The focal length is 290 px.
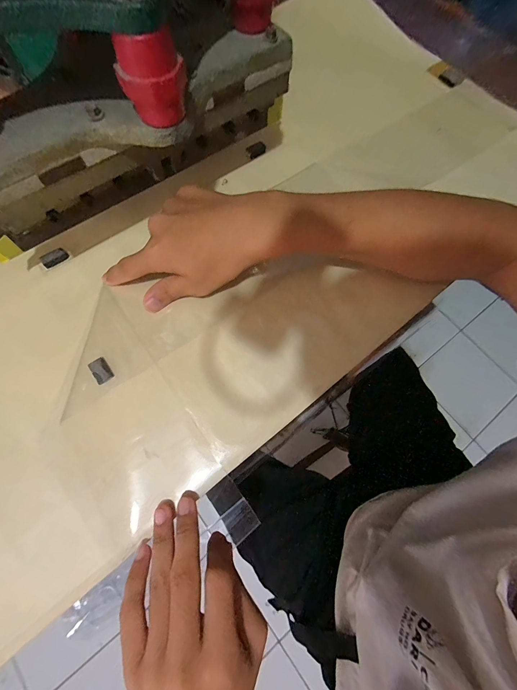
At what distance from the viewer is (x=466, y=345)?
1232 mm

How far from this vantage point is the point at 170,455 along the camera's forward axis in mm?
243

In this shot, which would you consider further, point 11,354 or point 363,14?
point 363,14

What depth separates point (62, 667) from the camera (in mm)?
919

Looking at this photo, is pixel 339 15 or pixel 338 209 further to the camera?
pixel 339 15

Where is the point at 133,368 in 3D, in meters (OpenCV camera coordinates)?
(-0.114, 0.022, 0.264)

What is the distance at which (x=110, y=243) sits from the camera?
0.304 meters

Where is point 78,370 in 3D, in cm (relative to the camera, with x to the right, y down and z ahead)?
(-16.4, 2.3, 26.3)

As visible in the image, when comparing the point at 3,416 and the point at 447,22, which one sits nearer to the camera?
the point at 3,416

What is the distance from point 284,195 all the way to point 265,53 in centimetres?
11.2

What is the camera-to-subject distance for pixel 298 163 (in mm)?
348

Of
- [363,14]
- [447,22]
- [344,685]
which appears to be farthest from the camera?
[447,22]

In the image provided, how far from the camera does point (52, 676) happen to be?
2.946 ft

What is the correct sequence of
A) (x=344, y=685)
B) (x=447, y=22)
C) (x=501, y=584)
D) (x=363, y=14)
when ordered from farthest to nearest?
(x=447, y=22) > (x=363, y=14) > (x=344, y=685) > (x=501, y=584)

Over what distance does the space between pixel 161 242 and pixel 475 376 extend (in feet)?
4.618

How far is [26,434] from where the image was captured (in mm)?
242

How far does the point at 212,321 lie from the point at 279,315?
0.066 m

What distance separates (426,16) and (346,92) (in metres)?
0.209

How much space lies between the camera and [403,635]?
236mm

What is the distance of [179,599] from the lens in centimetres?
18.4

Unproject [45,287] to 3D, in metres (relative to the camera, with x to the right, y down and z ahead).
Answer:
(-0.213, -0.058, 0.289)

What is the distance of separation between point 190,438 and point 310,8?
0.660m

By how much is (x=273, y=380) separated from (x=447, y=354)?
1281 millimetres
